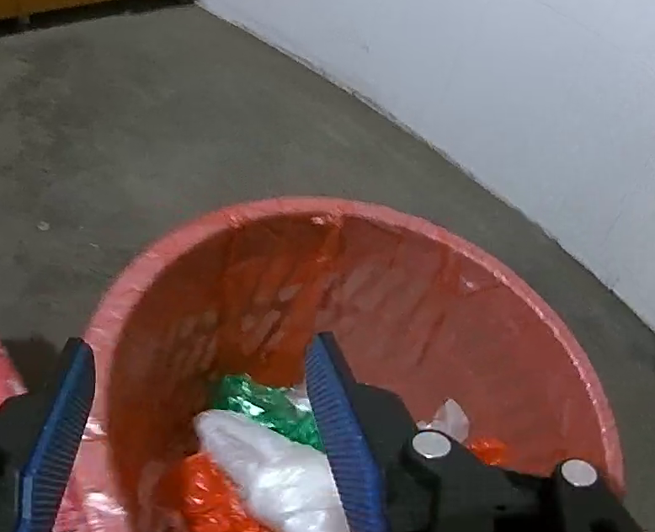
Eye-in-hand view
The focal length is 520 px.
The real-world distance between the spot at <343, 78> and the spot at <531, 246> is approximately 0.758 m.
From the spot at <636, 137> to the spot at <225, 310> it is 1.116 m.
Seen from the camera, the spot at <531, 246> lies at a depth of 1.239 m.
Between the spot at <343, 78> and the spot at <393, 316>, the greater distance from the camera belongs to the spot at <343, 78>.
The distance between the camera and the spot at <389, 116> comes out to 1.481 m.
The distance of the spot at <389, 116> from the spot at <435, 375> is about 1.241 m.
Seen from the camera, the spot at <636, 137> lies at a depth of 1.029 m.
